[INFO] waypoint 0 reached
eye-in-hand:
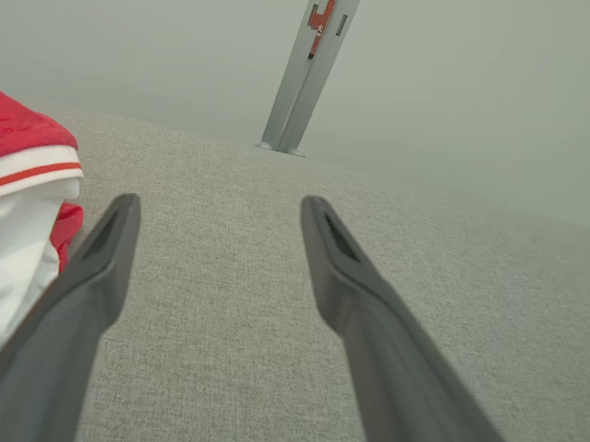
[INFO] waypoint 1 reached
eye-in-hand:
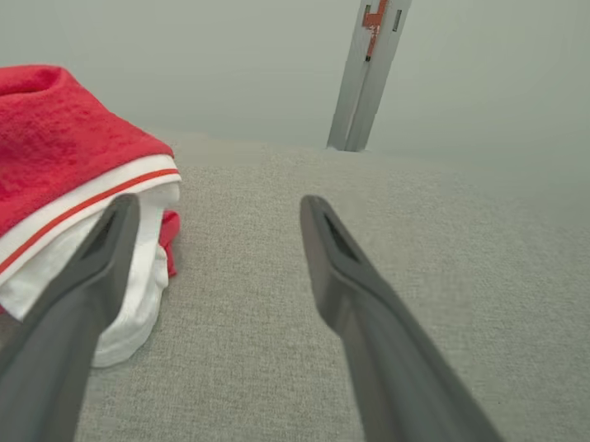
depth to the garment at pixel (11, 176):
176 millimeters
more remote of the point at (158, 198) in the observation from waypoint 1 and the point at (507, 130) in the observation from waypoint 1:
the point at (507, 130) in the observation from waypoint 1
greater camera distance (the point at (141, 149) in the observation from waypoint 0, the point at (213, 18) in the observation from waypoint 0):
the point at (213, 18) in the observation from waypoint 0
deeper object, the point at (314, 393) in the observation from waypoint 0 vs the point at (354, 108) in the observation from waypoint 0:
the point at (354, 108) in the observation from waypoint 0
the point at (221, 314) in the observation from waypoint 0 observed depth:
250 millimeters
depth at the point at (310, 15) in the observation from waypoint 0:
664 millimeters
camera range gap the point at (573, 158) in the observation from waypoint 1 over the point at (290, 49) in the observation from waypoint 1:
176 millimeters
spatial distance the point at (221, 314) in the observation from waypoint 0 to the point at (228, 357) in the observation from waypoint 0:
28 millimeters
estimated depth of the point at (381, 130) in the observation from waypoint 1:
816 millimeters
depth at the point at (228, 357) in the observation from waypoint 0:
231 millimeters
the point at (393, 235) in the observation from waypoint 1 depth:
351 millimeters
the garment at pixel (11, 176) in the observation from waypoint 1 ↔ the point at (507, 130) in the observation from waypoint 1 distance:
856 millimeters
